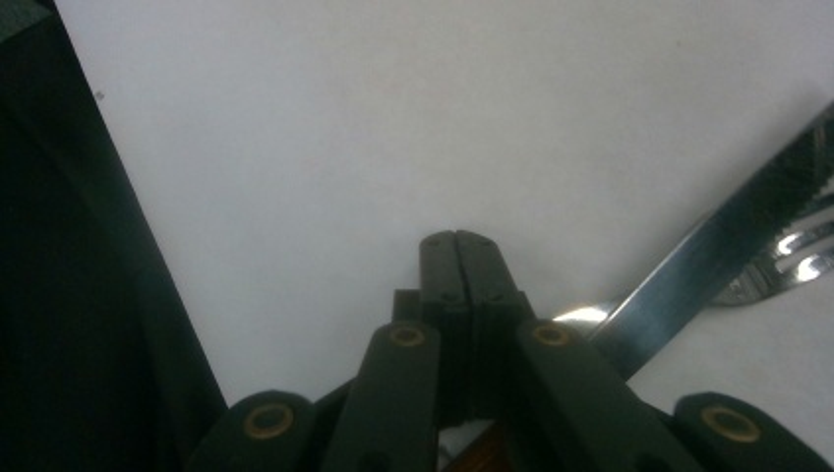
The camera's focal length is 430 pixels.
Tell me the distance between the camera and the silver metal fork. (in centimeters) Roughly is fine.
Around 10 centimetres.
